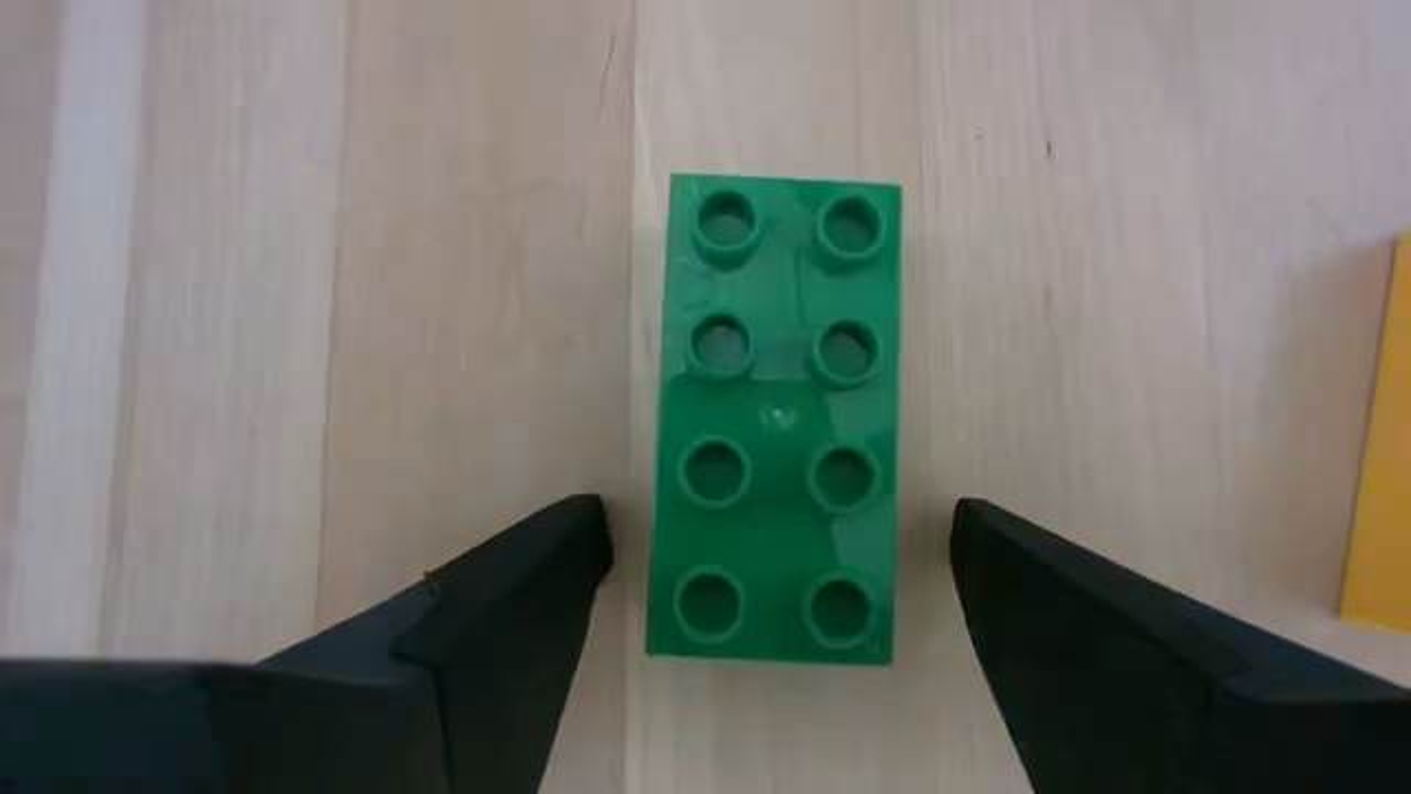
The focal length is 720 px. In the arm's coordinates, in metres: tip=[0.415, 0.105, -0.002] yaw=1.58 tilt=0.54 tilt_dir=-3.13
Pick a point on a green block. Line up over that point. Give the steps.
Green block: pixel (770, 420)
Going straight down, the gripper lands at: (778, 528)
Offset right in the image ≈ -0.002 m
Offset up in the image ≈ 0.013 m
Image right, in the arm's axes = (cos(yaw), sin(yaw)) = (cos(1.58), sin(1.58)) = (-0.009, 1.000)
Image up, in the arm's axes = (-sin(yaw), cos(yaw)) = (-1.000, -0.009)
Move = offset right · image right + offset up · image up = -0.002 · (-0.009, 1.000) + 0.013 · (-1.000, -0.009) = (-0.013, -0.002) m
Goal = tip + move = (0.415, 0.105) + (-0.013, -0.002) = (0.402, 0.103) m
Length of the move = √((-0.013)² + (-0.002)²) = 0.013 m
Lined up before the move (within 0.02 m)? 0.013 < 0.02, so yes
